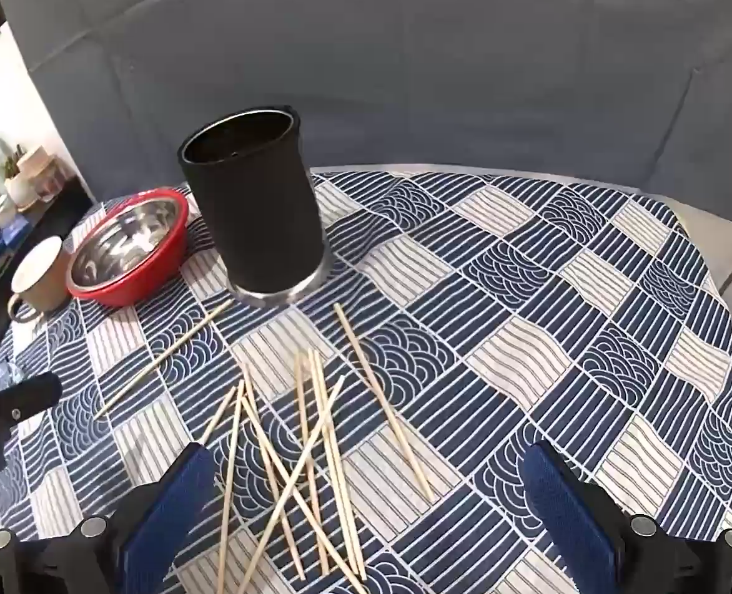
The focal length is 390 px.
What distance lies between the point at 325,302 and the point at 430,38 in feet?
1.052

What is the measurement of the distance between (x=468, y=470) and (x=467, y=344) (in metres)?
0.113

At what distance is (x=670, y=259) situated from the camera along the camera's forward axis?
1.240 feet

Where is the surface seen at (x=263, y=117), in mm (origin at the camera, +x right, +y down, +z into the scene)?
(-93, -169, 322)

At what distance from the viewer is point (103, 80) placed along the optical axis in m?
0.404

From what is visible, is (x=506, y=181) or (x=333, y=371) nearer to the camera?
(x=333, y=371)

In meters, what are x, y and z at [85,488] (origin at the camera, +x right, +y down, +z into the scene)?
(-0.268, 0.173, 0.259)

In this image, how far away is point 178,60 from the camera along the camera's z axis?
39.1 cm

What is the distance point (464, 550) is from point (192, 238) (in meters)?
0.455

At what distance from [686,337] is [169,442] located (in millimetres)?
527

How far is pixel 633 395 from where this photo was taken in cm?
27.4

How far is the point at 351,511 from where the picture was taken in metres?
0.245

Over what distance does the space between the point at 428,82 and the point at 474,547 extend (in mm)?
469

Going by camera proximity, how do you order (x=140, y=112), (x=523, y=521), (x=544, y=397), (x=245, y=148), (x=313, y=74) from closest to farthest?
(x=523, y=521) < (x=544, y=397) < (x=245, y=148) < (x=313, y=74) < (x=140, y=112)

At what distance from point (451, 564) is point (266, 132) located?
387 millimetres

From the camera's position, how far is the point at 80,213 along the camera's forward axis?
570 mm

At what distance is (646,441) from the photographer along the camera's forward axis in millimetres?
247

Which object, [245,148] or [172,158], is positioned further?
[172,158]

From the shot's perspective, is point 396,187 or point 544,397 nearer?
point 544,397

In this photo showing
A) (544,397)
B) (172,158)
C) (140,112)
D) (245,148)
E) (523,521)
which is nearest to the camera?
(523,521)

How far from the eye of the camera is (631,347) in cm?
30.8

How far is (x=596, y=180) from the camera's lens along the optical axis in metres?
0.460

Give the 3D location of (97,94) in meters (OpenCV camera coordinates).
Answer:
(-0.402, -0.324, 0.421)
